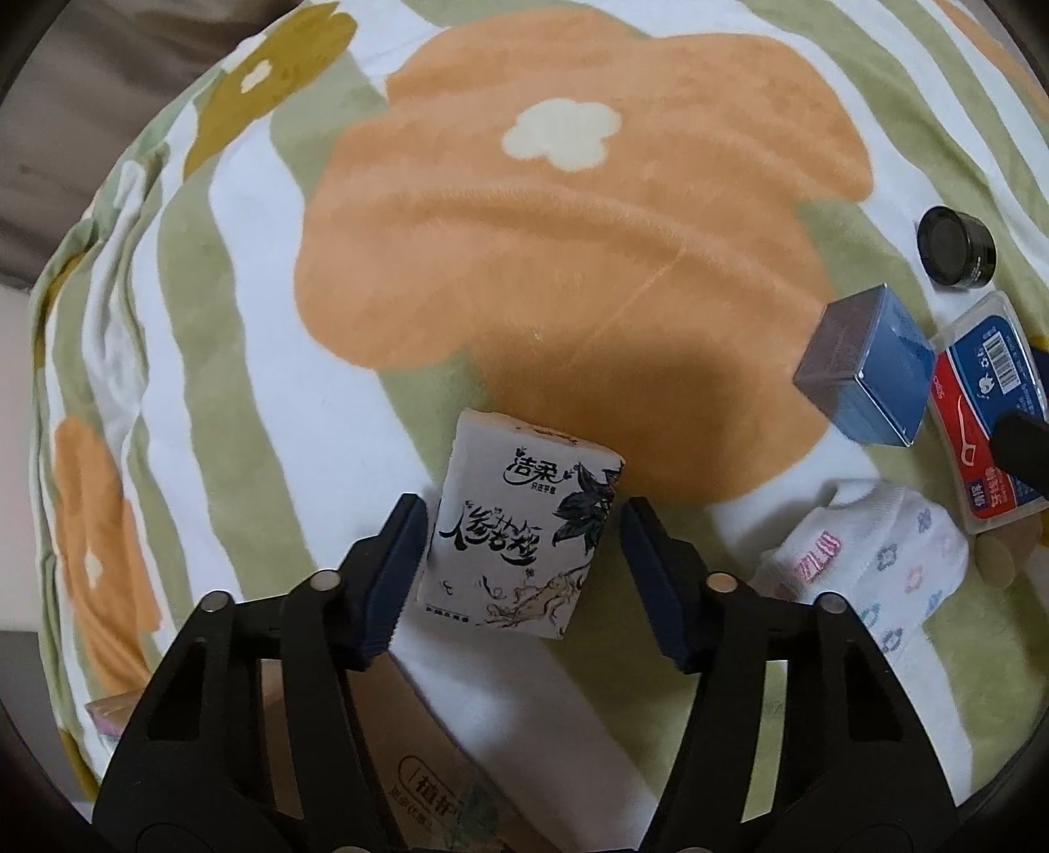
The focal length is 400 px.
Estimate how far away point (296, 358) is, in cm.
16.0
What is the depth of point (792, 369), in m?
0.115
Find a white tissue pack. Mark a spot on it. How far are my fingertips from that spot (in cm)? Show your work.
Where the fingertips would meet: at (523, 505), depth ≈ 13.1 cm
White tissue pack: at (526, 502), depth ≈ 10.6 cm
Ahead = object depth - fingertip depth = 10.6 - 13.1 = -2.5 cm
Right of the fingertips ≈ 0.1 cm
Down from the fingertips ≈ -0.7 cm
Total distance = √(ahead² + right² + down²) = √((-2.5)² + 0.1² + (-0.7)²) = 2.6 cm
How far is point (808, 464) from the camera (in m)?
0.113
